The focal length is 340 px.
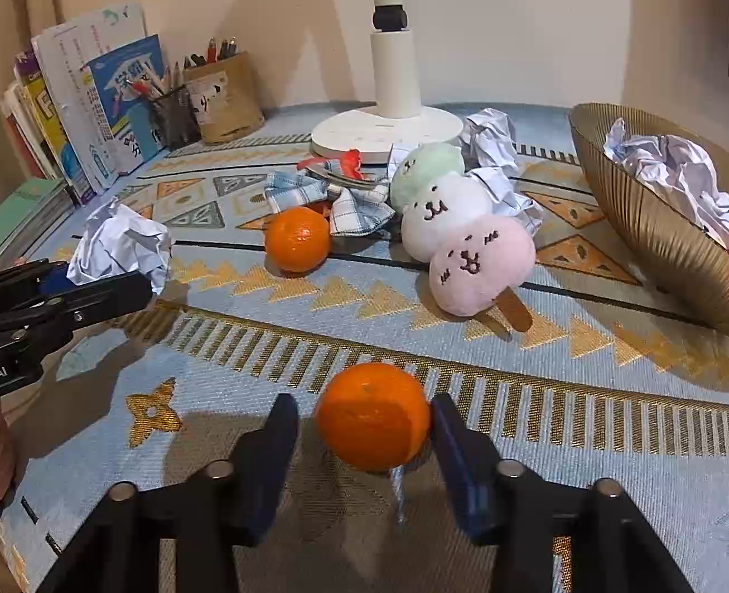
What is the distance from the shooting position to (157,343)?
17.4cm

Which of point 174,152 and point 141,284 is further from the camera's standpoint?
point 174,152

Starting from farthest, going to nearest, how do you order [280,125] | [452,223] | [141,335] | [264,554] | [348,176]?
[280,125]
[348,176]
[141,335]
[452,223]
[264,554]

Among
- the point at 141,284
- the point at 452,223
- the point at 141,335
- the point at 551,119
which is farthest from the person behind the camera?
the point at 551,119

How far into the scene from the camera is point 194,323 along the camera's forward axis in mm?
182

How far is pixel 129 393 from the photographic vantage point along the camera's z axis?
15.1 centimetres

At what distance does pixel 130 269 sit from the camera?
13.6 centimetres

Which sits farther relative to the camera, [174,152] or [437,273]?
[174,152]

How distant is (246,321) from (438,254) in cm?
10.5

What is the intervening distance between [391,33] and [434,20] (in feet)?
0.289

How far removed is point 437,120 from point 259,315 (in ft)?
0.894

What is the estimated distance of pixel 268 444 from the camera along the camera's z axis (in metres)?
0.085

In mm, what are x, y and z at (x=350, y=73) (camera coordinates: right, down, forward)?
(-17, -293, 385)

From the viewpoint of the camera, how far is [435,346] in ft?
0.506

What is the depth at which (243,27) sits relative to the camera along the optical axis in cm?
35.7

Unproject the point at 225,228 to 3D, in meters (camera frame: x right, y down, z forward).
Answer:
(-0.108, -0.054, 0.249)

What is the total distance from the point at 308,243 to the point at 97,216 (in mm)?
114

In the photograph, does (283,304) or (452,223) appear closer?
(452,223)

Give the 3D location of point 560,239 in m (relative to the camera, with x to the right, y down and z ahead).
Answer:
(0.129, -0.039, 0.199)

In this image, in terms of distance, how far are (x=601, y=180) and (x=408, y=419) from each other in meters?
0.165

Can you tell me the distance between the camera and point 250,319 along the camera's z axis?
17.9 cm

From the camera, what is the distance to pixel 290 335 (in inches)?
6.61

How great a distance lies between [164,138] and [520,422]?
0.612 meters
